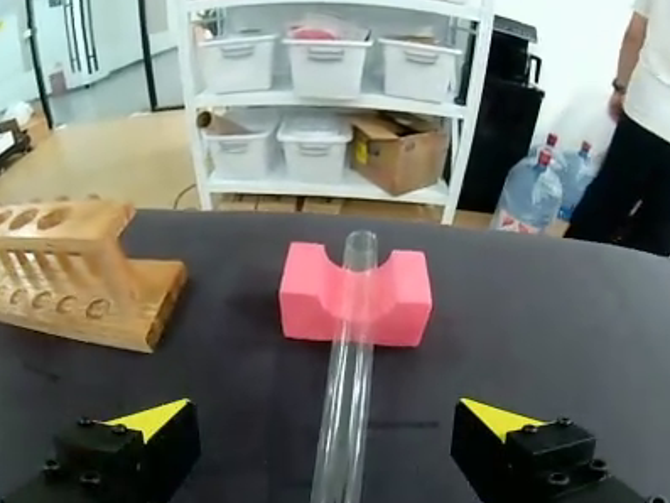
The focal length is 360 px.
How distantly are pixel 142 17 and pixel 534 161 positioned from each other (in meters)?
3.333

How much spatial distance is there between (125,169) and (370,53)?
5.735ft

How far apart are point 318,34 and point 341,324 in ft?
3.729

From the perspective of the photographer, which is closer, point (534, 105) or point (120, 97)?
point (534, 105)

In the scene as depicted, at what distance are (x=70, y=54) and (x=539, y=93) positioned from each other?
4403mm

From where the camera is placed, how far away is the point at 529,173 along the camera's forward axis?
1313mm

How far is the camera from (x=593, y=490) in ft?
0.151

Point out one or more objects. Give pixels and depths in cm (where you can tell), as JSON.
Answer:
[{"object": "clear glass test tube", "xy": [336, 427]}, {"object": "pink foam block", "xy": [392, 309], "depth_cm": 18.2}, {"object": "rack", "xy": [54, 274], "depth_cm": 20.8}]

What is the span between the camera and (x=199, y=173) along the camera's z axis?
1.519 metres

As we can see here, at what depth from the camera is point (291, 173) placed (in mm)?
1506

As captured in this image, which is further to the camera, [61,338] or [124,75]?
[124,75]

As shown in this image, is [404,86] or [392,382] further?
[404,86]

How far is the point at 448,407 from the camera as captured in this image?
16.9cm

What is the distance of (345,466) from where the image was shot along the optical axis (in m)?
0.141

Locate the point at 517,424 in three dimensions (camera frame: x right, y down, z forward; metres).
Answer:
(0.049, 0.045, 0.078)

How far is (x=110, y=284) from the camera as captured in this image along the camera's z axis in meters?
0.171

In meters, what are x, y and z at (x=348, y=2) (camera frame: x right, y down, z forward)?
(0.046, -0.886, 1.039)

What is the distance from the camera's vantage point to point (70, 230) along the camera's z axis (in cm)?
13.6
